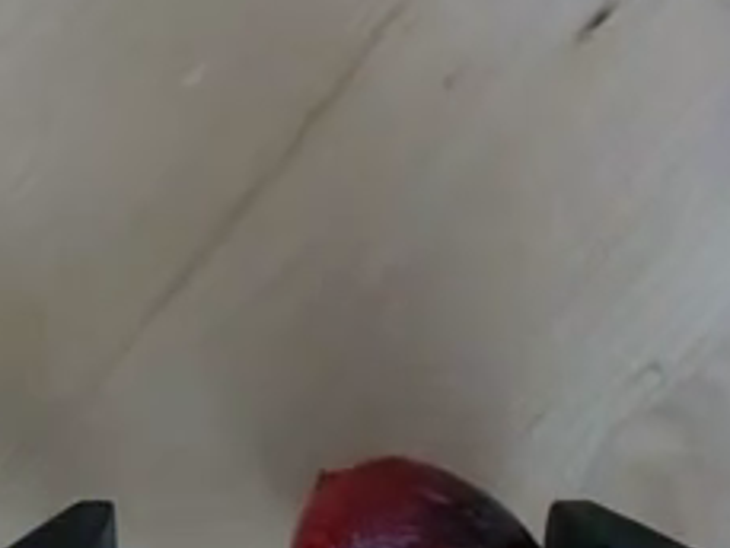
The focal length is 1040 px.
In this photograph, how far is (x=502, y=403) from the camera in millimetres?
115

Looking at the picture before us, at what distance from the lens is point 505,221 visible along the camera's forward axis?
0.363ft

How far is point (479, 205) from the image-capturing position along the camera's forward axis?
0.11 meters

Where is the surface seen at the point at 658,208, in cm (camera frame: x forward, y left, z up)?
(11.4, -3.0, 0.7)

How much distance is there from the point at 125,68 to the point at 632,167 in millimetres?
52

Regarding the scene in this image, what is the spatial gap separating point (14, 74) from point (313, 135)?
3.0 cm

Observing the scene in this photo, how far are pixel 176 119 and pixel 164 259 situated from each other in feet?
0.05

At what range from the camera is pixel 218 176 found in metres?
0.10

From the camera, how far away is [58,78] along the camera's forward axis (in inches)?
3.90

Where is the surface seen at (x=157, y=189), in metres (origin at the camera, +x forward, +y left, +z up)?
(0.103, 0.021, 0.008)

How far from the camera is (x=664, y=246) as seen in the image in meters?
0.12

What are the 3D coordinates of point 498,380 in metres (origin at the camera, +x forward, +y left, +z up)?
(0.114, -0.014, -0.012)

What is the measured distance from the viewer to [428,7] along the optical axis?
0.10 meters

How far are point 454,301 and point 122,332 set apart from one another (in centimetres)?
3.5

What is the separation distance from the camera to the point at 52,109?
0.10 m

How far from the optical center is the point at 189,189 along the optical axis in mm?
104

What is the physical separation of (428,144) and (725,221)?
0.108 feet
